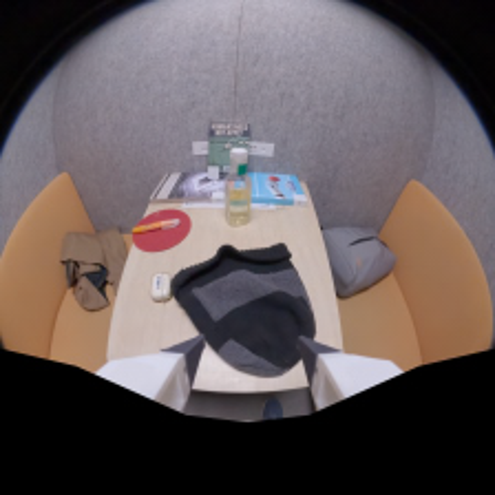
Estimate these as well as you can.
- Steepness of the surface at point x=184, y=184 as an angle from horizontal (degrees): 2
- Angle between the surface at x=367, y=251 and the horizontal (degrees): 12
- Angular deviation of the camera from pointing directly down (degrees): 44
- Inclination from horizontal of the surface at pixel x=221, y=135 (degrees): 63
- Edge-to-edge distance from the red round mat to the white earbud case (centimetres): 10
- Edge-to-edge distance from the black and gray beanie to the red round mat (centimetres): 13
